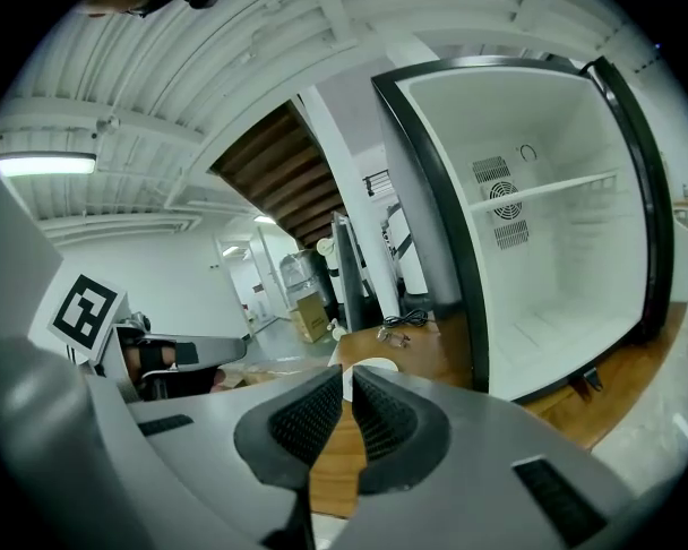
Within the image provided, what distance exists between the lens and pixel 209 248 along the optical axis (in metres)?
3.218

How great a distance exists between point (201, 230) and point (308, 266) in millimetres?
2806

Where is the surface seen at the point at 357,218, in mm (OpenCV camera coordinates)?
(106, -456, 1356)

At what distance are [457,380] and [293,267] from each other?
2.453 metres

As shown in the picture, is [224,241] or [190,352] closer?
[190,352]

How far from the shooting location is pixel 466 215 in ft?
0.672

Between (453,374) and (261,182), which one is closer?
(453,374)

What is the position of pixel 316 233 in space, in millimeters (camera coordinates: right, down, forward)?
(-582, -873, 3536)

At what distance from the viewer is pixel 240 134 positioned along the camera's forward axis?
1.593 metres

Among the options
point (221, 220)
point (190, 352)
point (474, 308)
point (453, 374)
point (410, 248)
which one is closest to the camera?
point (190, 352)

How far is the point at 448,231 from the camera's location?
0.220m

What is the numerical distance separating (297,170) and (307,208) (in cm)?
81.3

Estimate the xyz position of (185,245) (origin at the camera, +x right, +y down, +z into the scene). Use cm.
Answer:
(-319.5, -63.5, 269.2)

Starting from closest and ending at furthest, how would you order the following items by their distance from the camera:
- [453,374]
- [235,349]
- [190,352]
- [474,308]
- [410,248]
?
[190,352], [235,349], [474,308], [453,374], [410,248]

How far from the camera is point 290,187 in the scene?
2.647 meters

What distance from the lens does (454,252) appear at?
0.223 meters

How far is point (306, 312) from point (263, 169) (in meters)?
2.306

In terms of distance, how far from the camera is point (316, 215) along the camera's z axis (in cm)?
320.0

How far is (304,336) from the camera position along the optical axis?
217.1 cm

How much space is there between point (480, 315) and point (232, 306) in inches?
167.51

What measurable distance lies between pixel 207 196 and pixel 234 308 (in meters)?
2.419

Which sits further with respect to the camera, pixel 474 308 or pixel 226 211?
pixel 226 211

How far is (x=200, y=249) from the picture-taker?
9.861 feet
